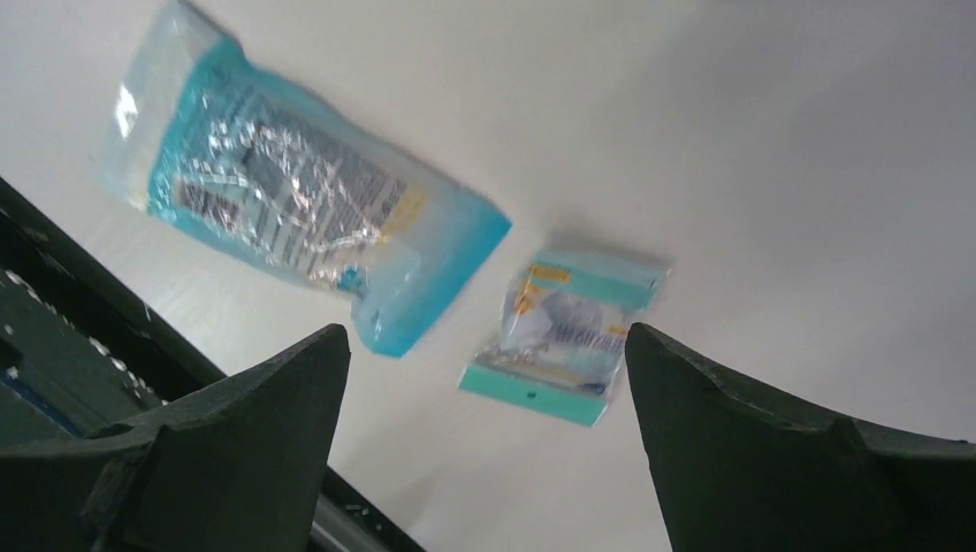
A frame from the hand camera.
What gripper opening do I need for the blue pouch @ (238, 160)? 0.084 m
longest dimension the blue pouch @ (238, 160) 0.174 m
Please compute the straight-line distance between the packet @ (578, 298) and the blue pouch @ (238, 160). 0.163 m
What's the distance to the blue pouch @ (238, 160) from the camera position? 0.213 m
